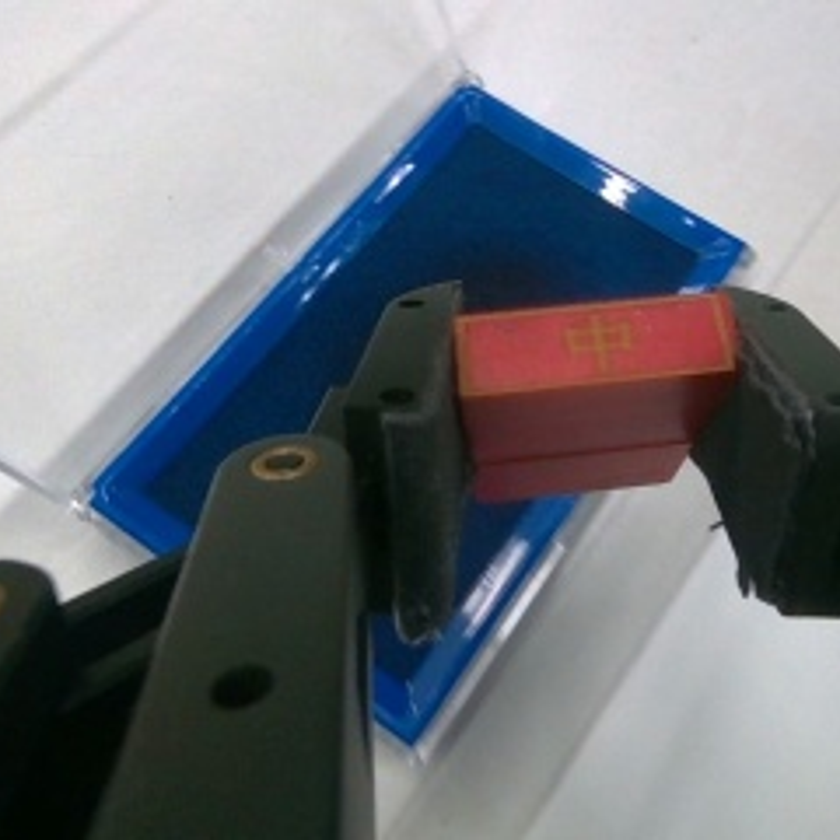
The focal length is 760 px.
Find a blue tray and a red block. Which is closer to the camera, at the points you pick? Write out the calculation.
Blue tray: at (498, 211), depth ≈ 18.1 cm
Red block: at (596, 379), depth ≈ 7.8 cm
Depths: 7.8 < 18.1
Closer: red block
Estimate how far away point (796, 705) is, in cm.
15.9
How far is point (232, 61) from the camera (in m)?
0.209
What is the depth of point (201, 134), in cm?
20.0
